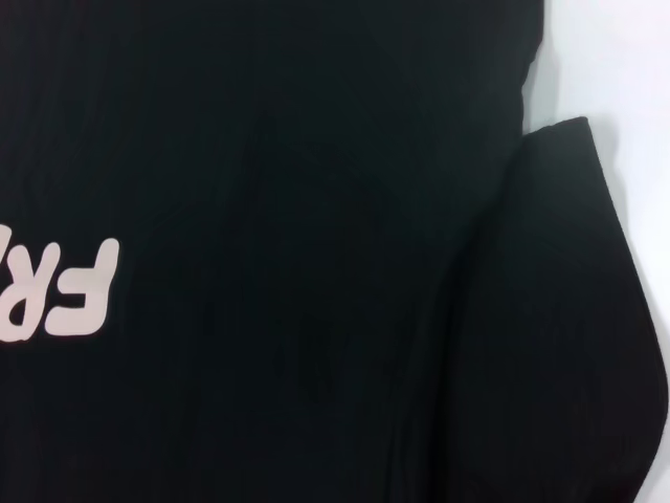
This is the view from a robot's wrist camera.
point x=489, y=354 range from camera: 9 inches
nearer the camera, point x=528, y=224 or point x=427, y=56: Point x=528, y=224
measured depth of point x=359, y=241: 10 inches
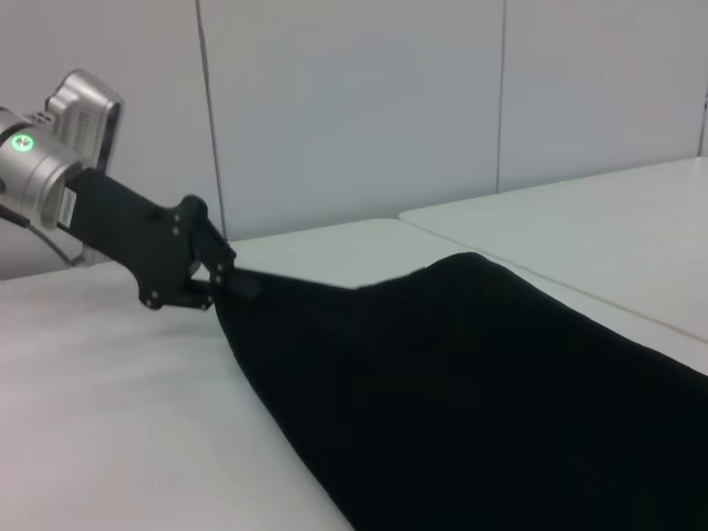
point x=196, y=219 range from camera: 19 inches
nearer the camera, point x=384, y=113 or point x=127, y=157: Point x=127, y=157
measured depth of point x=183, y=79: 28 inches
